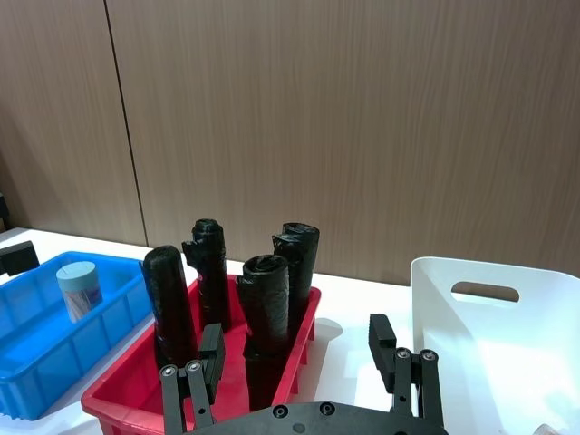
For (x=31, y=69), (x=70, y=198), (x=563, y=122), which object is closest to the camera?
(x=563, y=122)

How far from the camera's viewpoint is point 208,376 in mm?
137

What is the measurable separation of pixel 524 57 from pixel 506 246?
26.4 centimetres

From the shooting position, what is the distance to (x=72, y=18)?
24.41 inches

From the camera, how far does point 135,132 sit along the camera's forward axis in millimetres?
665

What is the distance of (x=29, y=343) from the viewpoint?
47.9 cm

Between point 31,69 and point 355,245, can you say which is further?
point 31,69

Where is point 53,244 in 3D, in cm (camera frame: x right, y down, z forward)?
(-51.1, 5.7, 76.7)

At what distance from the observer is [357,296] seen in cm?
58.3

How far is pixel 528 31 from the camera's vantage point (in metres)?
0.44

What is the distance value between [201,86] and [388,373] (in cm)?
57.1

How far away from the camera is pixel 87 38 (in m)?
0.62

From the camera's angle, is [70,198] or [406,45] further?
[70,198]

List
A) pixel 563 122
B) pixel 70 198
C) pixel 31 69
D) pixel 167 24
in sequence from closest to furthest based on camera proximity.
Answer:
pixel 563 122
pixel 167 24
pixel 31 69
pixel 70 198

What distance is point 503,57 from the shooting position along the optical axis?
1.487 feet

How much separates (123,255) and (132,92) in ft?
1.04

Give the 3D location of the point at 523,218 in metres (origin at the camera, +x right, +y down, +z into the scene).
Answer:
(0.340, 0.001, 0.514)

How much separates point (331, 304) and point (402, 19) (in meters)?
0.42

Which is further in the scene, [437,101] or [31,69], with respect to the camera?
[31,69]

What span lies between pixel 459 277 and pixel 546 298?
9.8 cm

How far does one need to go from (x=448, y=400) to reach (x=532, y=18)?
46.2cm

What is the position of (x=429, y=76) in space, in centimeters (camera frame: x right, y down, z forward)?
(19.3, -19.5, 48.8)

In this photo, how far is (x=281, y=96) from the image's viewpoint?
56.1 centimetres
